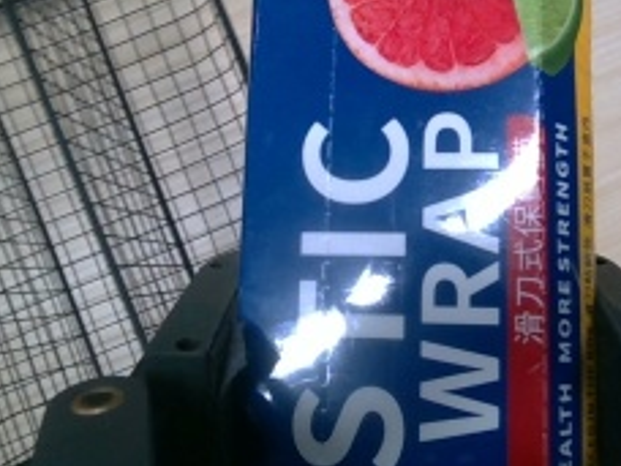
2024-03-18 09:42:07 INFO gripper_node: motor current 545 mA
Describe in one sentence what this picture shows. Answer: A blue box of plastic wrap with a citrus picture on it is seen close up between dark gripper parts, with a black wire mesh basket on the left.
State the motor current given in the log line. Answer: 545 mA
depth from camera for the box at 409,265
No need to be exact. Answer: 0.08 metres
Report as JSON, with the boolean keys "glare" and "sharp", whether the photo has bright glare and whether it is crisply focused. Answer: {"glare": true, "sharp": false}
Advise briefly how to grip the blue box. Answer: Gently by its sides, without crushing it.
